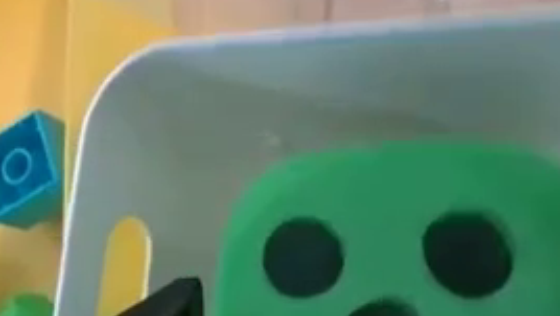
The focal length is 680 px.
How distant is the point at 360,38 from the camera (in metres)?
0.153

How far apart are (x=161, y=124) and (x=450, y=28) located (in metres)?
0.081

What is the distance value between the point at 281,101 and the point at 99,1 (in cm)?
14.0

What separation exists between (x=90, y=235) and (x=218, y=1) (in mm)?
130

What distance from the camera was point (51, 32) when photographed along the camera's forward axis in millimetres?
298

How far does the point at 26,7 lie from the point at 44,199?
103 millimetres

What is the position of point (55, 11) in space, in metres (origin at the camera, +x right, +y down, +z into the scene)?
(-0.096, -0.063, 0.300)

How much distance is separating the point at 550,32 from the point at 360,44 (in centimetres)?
4.1

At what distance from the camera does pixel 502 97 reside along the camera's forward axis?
6.85 inches

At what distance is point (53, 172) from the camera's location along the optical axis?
9.74 inches

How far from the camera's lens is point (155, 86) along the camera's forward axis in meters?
0.176

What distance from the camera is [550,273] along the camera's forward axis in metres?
0.128

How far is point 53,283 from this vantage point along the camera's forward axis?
0.864 ft

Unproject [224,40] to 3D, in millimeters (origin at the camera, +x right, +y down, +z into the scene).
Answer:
(-13, -28, 163)

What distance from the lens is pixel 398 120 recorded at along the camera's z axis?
18.9cm

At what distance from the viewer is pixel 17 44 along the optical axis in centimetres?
30.3

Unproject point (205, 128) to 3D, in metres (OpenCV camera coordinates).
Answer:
(-0.020, -0.008, 0.191)
